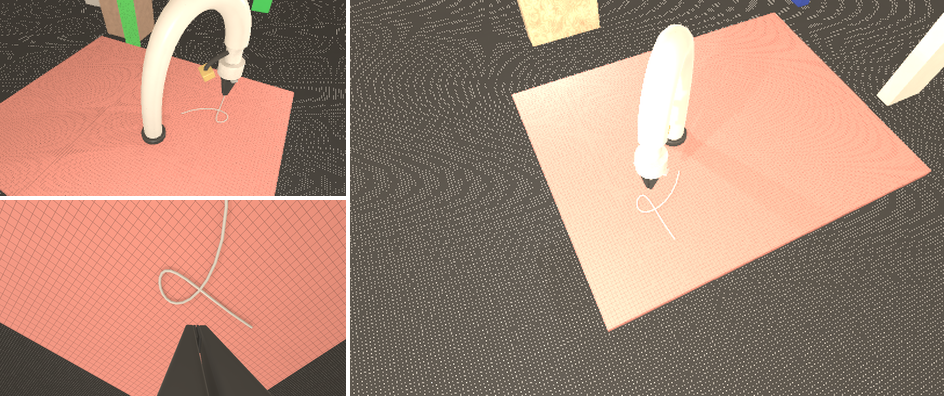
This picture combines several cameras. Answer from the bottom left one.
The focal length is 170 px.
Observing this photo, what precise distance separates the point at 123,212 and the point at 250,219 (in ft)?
0.525

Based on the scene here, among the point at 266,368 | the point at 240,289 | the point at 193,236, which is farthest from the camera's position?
the point at 266,368

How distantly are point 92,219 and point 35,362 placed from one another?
141.0 centimetres

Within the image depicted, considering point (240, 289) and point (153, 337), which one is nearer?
point (240, 289)

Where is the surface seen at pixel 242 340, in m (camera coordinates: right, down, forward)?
(0.118, 0.072, 0.283)

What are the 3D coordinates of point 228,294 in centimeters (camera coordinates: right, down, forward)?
(8.4, -0.5, 25.1)

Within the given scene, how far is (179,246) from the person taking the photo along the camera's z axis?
225 millimetres

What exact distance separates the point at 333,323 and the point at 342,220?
15.7 cm

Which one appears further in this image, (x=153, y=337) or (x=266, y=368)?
(x=266, y=368)

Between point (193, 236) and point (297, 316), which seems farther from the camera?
point (297, 316)

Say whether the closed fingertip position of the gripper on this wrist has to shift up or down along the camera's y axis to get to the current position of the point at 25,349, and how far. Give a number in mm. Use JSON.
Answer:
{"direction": "down", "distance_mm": 322}

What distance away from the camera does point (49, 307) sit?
260 mm

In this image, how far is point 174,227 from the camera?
0.216 metres

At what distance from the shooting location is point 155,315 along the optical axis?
265 millimetres

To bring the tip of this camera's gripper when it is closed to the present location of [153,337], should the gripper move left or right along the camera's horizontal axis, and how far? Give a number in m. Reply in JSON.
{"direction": "left", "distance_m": 0.051}

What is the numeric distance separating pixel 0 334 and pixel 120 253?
1.389m

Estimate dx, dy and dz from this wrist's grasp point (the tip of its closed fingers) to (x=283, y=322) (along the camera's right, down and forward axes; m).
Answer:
(0.160, 0.011, 0.130)

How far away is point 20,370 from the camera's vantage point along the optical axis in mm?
1209

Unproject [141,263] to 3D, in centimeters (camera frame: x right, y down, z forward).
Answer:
(-4.4, -4.8, 23.4)

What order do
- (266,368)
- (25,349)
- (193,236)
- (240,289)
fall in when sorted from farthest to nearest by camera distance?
(25,349), (266,368), (240,289), (193,236)

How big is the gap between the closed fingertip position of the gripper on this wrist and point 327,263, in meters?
0.230

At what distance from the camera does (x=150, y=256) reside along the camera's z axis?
0.229m

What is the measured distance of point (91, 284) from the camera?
0.245m

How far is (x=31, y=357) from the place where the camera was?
3.808 feet

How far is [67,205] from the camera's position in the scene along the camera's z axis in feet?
0.675

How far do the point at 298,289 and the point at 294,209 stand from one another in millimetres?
111

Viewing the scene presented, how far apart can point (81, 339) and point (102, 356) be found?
0.046m
